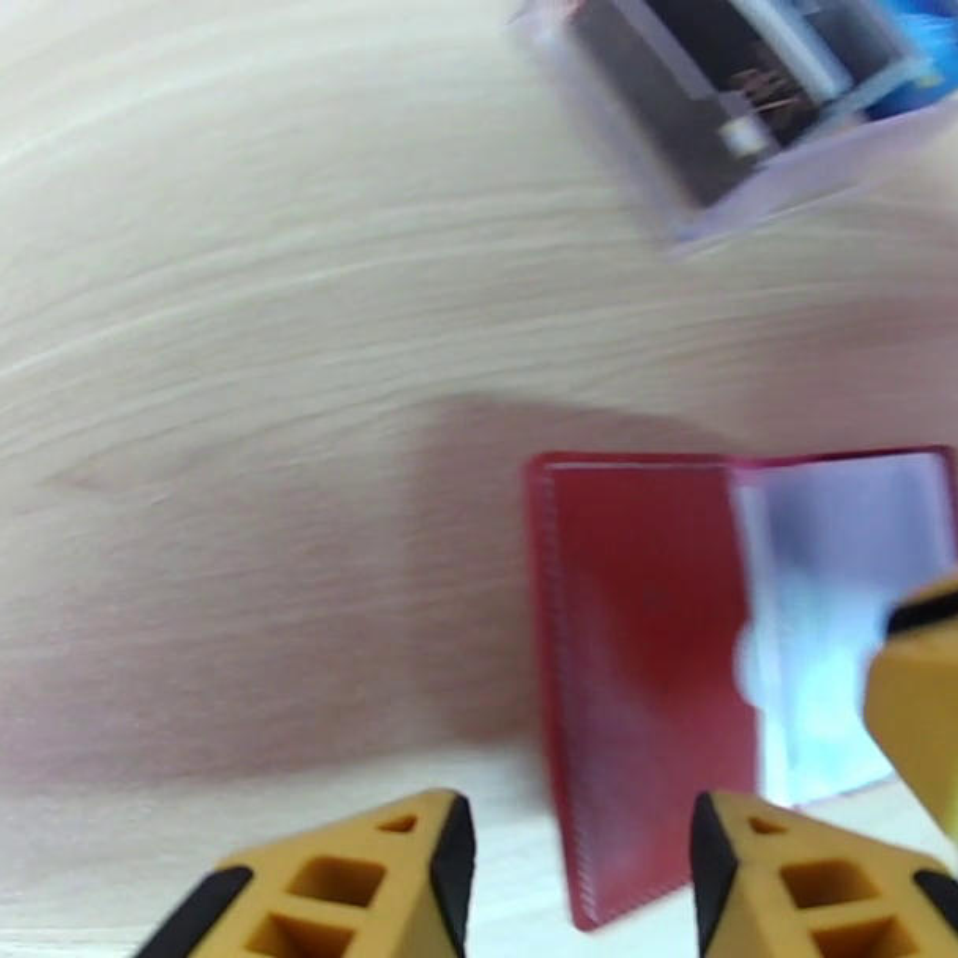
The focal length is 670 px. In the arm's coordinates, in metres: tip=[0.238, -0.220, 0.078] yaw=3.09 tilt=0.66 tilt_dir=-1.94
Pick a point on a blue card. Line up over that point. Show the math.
Blue card: pixel (941, 27)
Going straight down, the gripper lands at: (512, 722)
Error right in the image ≈ 0.112 m
Error up in the image ≈ 0.195 m
Image right, in the arm's axes = (cos(yaw), sin(yaw)) = (cos(3.09), sin(3.09)) = (-0.999, 0.052)
Image up, in the arm's axes = (-sin(yaw), cos(yaw)) = (-0.052, -0.999)
Move = error right × image right + error up × image up = 0.112 × (-0.999, 0.052) + 0.195 × (-0.052, -0.999) = (-0.122, -0.189) m
Target = tip + move = (0.238, -0.220) + (-0.122, -0.189) = (0.116, -0.409) m
Length of the move = √((-0.122)² + (-0.189)²) = 0.225 m
Lined up to begin with (within 0.02 m)? 0.225 ≥ 0.02, so no
